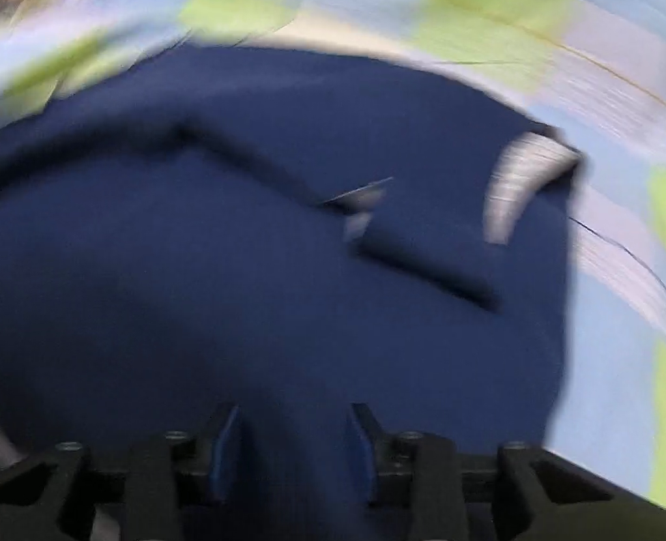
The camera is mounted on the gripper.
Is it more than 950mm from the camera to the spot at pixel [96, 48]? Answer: No.
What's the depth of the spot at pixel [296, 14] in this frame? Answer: 608mm.
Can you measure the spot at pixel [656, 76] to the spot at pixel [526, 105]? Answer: 173mm.
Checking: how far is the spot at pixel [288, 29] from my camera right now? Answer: 578mm.
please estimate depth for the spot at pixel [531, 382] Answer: 213mm.
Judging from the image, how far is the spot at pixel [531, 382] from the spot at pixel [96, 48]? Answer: 491mm.
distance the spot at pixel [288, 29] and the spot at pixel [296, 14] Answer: 52mm.
